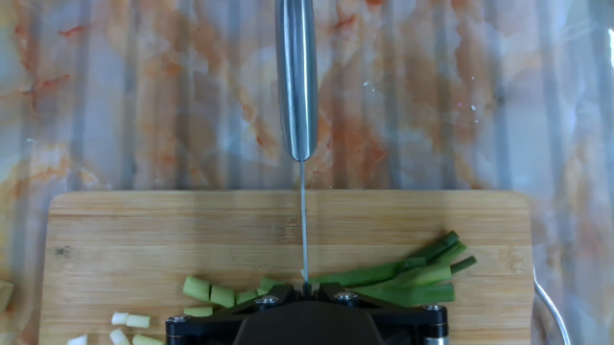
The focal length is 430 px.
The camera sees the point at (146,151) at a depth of 33 centimetres.
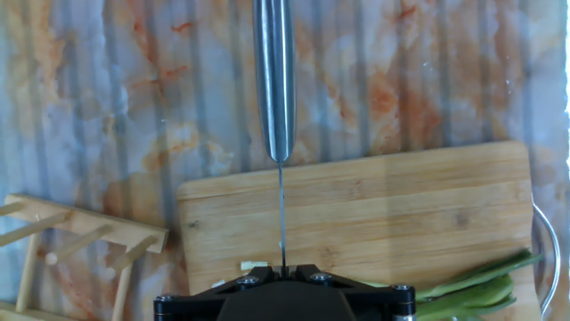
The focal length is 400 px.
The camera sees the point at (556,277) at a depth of 40 centimetres.
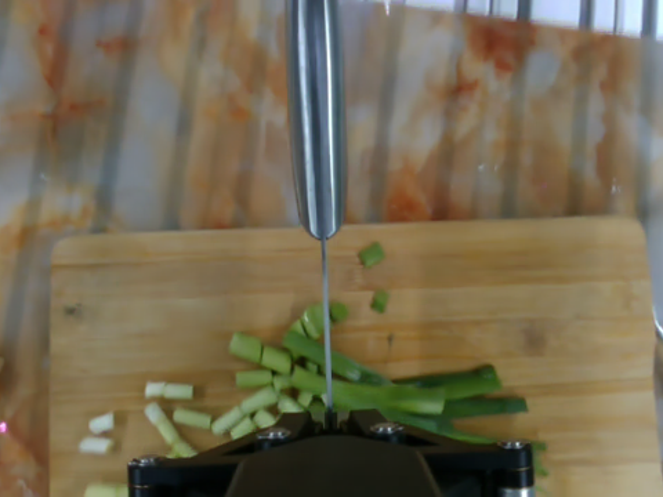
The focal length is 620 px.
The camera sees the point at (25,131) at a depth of 38 centimetres.
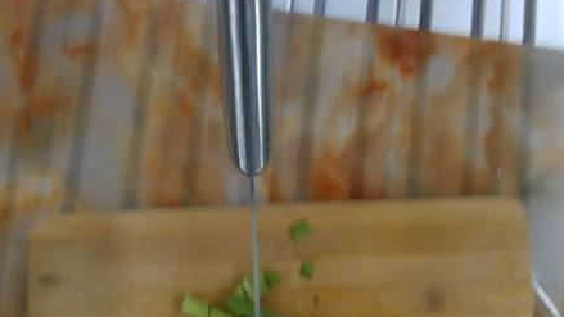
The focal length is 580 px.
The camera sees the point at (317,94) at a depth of 43 centimetres.
